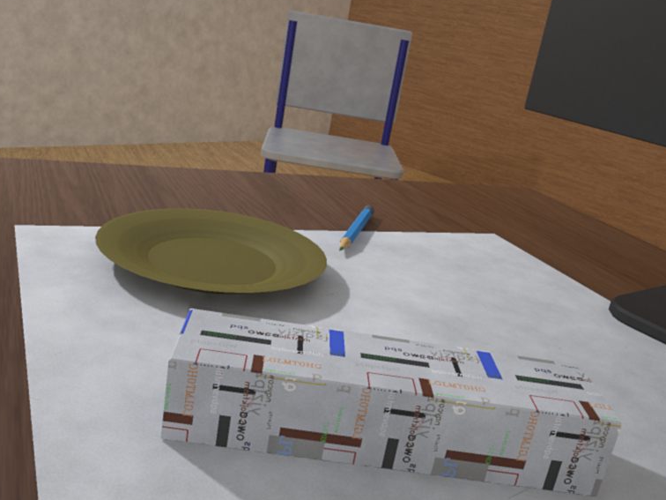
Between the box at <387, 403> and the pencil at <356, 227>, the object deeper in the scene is the pencil.
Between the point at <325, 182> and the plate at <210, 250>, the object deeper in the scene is the point at <325, 182>.
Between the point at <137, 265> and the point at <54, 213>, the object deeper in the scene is the point at <54, 213>.
